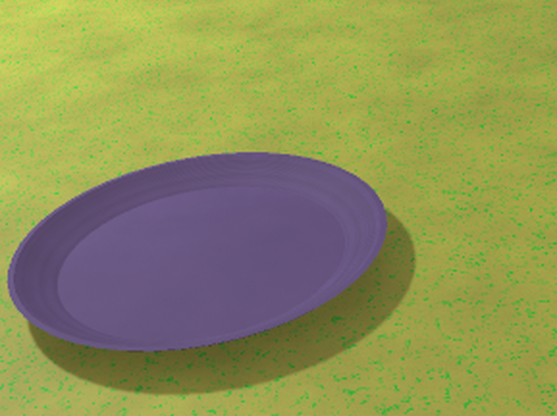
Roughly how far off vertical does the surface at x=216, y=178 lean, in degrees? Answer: 63
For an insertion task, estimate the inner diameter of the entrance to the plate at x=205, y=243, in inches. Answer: 6
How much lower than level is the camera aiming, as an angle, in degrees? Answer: 28
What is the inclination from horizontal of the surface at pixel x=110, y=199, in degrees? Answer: 31
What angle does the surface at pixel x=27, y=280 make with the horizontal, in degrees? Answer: 32
